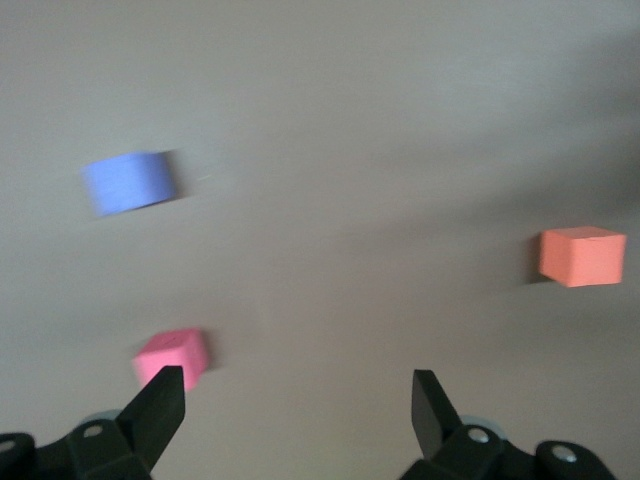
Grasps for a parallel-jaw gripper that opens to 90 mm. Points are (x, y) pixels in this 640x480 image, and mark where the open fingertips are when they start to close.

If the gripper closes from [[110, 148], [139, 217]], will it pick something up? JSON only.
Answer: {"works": true}

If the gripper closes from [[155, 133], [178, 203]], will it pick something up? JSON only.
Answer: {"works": false, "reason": "misses"}

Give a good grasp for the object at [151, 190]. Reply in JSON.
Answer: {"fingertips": [[120, 150], [137, 213]]}

